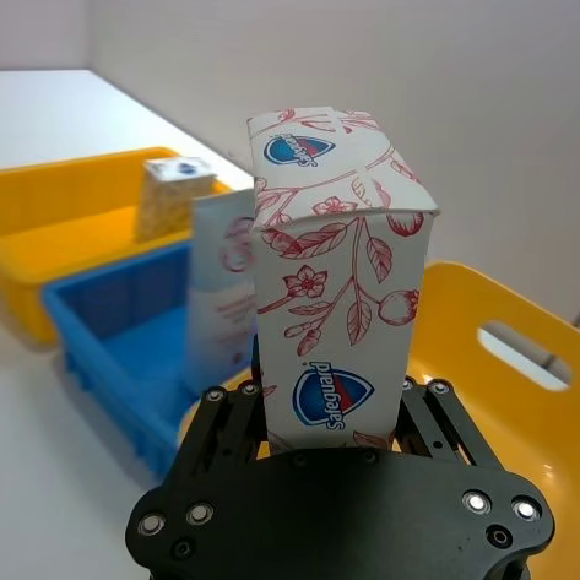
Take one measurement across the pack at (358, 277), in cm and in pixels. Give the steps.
Physical size ~ 3.6 cm
Endpoints: (254, 281), (422, 276)
Apparent size = sqrt((422 - 254)**2 + (281 - 276)**2) = 168 px
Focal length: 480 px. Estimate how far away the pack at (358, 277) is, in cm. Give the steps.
Distance = focal length * physical size / apparent size = 480 * 3.6 / 168 = 10.3 cm
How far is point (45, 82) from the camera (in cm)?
80.4
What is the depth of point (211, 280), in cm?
30.1
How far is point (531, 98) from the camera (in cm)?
40.8
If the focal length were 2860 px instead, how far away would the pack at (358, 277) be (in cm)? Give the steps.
Distance = focal length * physical size / apparent size = 2860 * 3.6 / 168 = 61.3 cm
